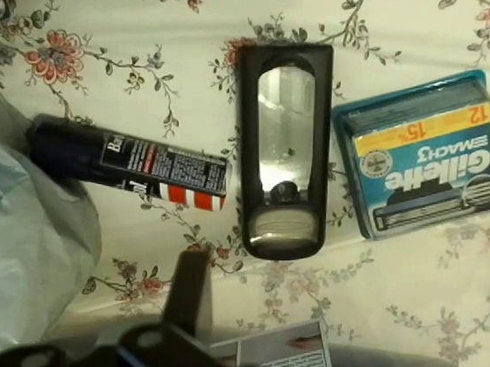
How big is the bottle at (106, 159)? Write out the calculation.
Actual span ≈ 13.0 cm
Endpoints: (27, 140), (225, 188)
Span in the image = √((225 - 27)² + (188 - 140)²) = 204 px
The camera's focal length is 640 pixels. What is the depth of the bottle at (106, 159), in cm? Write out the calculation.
Depth = focal length × actual span / span in the image = 640 × 13.0 / 204 = 40.8 cm
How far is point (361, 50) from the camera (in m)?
0.403
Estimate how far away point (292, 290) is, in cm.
49.0
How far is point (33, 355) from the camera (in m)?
0.106
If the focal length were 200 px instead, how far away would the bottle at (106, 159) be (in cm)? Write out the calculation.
Depth = focal length × actual span / span in the image = 200 × 13.0 / 204 = 12.7 cm
